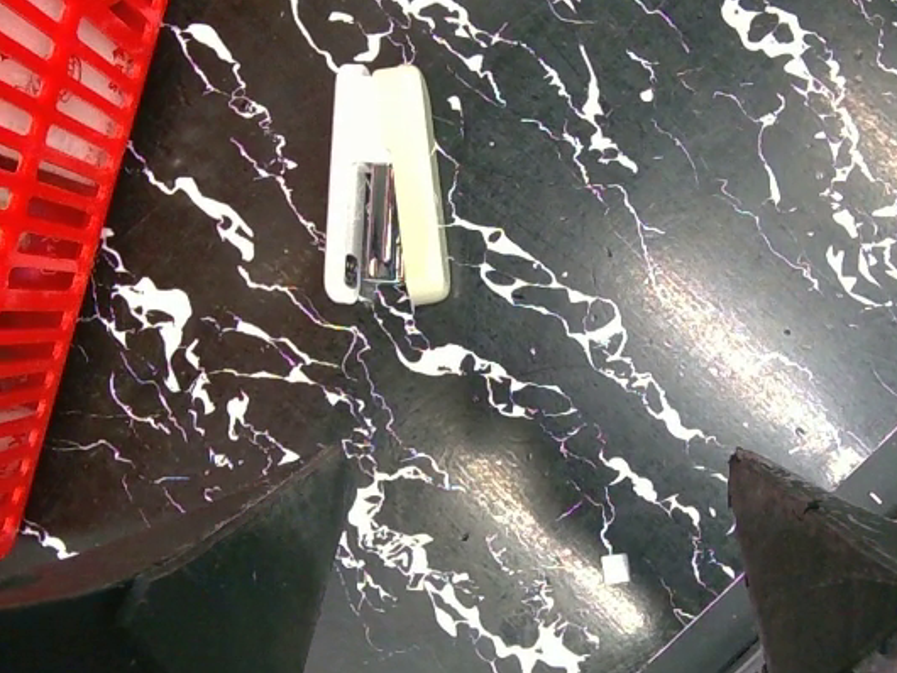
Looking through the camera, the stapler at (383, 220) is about 29.1 cm away.
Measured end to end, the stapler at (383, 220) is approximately 9.3 cm.
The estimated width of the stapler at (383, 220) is 4.8 cm.
